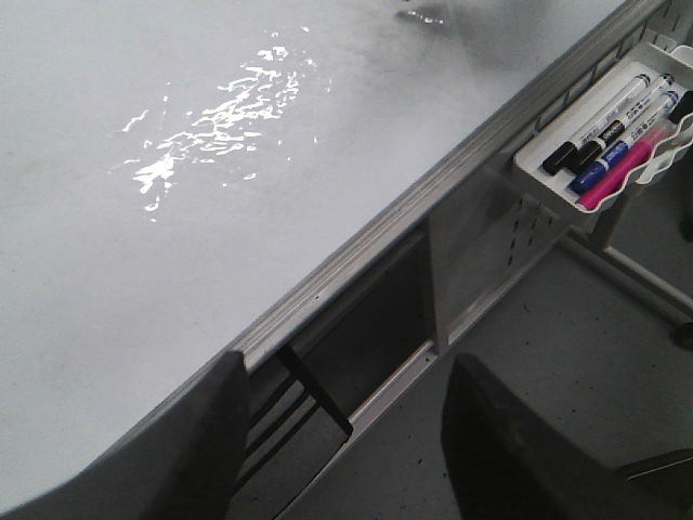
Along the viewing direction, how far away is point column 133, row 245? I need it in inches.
Point column 133, row 245 sits about 9.8 inches away.

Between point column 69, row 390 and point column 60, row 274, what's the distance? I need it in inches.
Looks like 2.1 inches.

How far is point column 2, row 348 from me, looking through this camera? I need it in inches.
9.1 inches from the camera.

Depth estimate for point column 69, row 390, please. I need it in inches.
About 9.7 inches.

